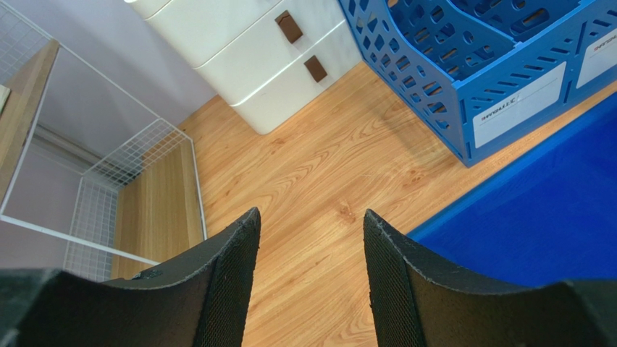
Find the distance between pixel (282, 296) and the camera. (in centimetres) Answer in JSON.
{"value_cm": 36}
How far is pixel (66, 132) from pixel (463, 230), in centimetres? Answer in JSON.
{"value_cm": 70}
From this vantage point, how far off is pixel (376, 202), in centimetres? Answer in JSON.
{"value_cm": 37}
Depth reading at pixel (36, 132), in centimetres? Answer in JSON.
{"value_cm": 55}
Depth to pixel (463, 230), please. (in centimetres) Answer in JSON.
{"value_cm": 31}
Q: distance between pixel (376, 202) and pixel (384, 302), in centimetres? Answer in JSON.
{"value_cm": 27}
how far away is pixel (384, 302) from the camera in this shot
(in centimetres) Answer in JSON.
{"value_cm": 10}
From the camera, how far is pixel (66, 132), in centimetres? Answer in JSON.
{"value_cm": 59}
